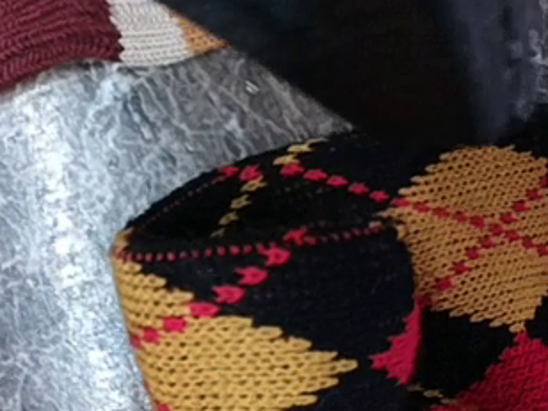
> Work out which of the surface at (171,294) and the surface at (493,223) is closer to the camera.
The surface at (171,294) sits closer.
> the camera and the surface at (340,193) less than 2 inches apart? Answer yes or no.
no
> Next, the distance between the surface at (171,294) and the surface at (532,130).
Close to 2.7 inches.
> From where this photo was taken, how far away is the surface at (130,282)?
2.8 inches, roughly.
> What depth would a depth sensor at the camera report for the surface at (475,351)?
Somewhere near 3.7 inches.
